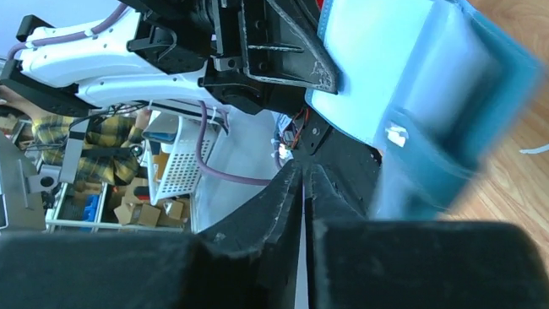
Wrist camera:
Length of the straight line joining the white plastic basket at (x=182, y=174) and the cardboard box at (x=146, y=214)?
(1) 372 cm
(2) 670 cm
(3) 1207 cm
1
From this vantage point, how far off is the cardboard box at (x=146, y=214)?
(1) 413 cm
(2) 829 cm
1
